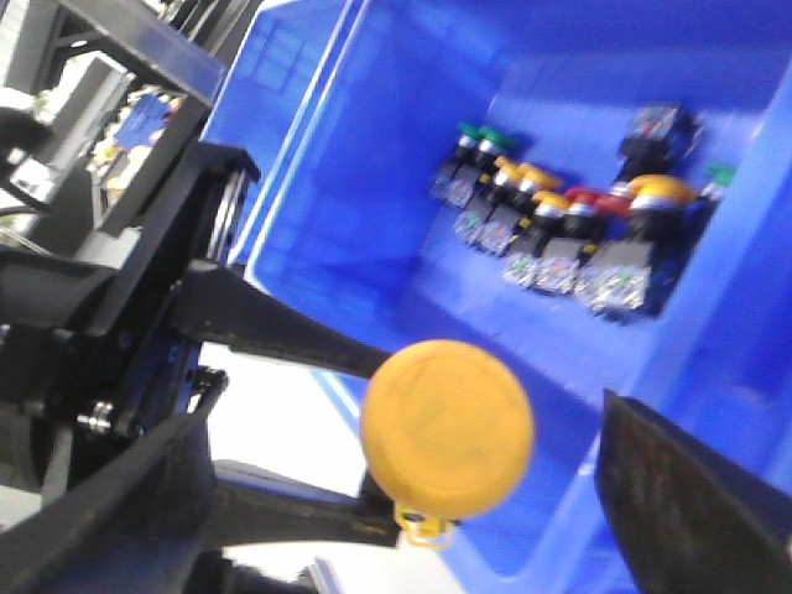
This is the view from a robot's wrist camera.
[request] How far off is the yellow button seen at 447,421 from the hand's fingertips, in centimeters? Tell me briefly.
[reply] Straight-line range from the fingertips to the yellow button seen at 447,421: 0.9 cm.
